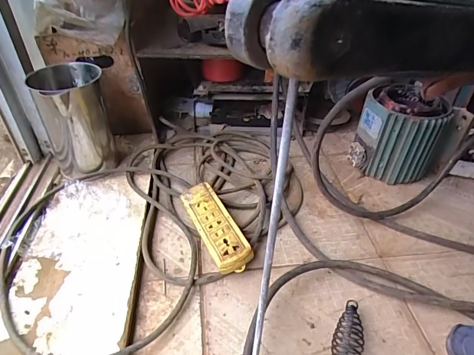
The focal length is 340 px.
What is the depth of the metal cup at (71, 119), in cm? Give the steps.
Edges: (61, 63), (81, 173)
Actual span ≈ 22.4 cm
Apparent span = √((81 − 61)² + (173 − 63)²) = 112 px
Distance = focal length × actual span / apparent span = 340 × 22.4 / 112 = 68.0 cm
